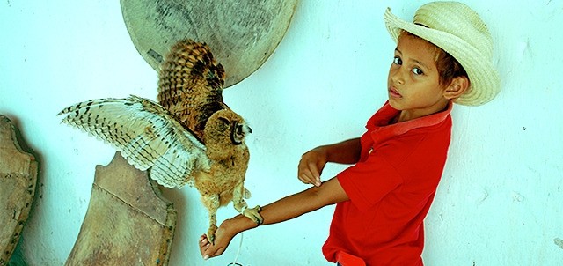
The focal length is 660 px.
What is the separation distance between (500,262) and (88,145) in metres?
1.27

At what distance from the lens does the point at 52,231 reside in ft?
7.48

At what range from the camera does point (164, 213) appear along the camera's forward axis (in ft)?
5.74

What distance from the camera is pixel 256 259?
179 centimetres

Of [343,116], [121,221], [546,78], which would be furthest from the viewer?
[121,221]

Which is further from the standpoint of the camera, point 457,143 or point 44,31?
point 44,31

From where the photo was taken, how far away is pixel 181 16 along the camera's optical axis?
1494 millimetres

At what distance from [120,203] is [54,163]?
0.42 metres

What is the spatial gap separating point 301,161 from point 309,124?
0.23m

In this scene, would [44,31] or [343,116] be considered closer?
[343,116]

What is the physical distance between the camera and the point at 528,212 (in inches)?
52.7

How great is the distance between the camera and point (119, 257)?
1885mm

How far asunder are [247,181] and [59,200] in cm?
83

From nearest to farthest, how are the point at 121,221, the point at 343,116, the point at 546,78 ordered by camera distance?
the point at 546,78 → the point at 343,116 → the point at 121,221

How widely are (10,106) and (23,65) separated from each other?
0.58ft

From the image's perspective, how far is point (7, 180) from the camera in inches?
84.5

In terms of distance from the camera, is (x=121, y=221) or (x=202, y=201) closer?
(x=202, y=201)

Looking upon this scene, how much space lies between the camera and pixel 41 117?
2.16m

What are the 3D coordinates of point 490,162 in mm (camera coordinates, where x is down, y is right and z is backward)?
(60, 428, -1349)

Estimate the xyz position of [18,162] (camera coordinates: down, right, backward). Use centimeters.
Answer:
(10, -85, -214)

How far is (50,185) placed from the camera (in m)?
2.22

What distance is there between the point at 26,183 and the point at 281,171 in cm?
96

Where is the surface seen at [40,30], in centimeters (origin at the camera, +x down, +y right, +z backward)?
(-32, -74, -203)
